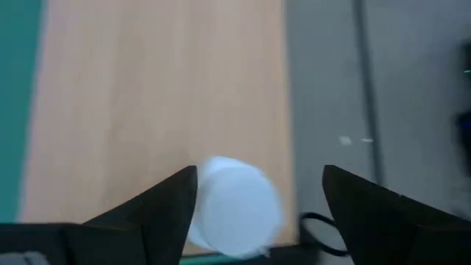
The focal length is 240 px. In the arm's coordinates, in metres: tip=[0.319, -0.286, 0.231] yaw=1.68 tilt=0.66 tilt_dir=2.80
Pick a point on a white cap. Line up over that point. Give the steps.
White cap: pixel (235, 206)
Where the gripper would land: (254, 174)
Error right in the picture ≈ -0.010 m
Error up in the picture ≈ -0.014 m
Picture right, in the arm's axes = (cos(yaw), sin(yaw)) = (cos(1.68), sin(1.68)) = (-0.109, 0.994)
Picture up, in the arm's axes = (-sin(yaw), cos(yaw)) = (-0.994, -0.109)
Move = error right · picture right + error up · picture up = -0.010 · (-0.109, 0.994) + (-0.014) · (-0.994, -0.109) = (0.015, -0.008) m
Target = tip + move = (0.319, -0.286) + (0.015, -0.008) = (0.334, -0.294) m
Length of the move = √(0.015² + (-0.008)²) = 0.017 m
Already lined up (within 0.02 m)? 0.017 < 0.02, so yes
